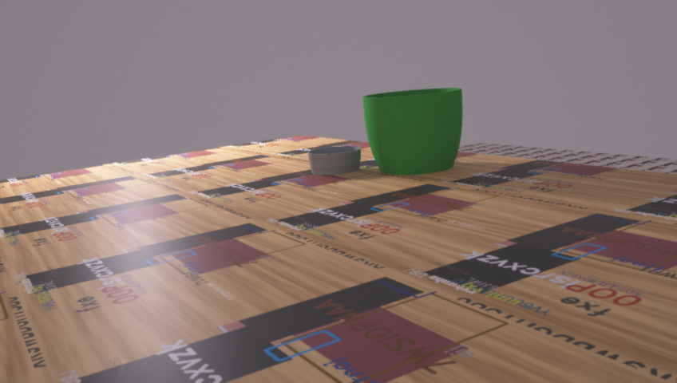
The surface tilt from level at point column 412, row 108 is 89 degrees.
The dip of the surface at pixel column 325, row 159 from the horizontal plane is 87 degrees.
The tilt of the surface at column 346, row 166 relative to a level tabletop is 80 degrees.
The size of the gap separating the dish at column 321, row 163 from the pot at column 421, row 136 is 0.6 inches.
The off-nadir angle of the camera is 79 degrees.
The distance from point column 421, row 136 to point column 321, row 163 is 4.7 inches.
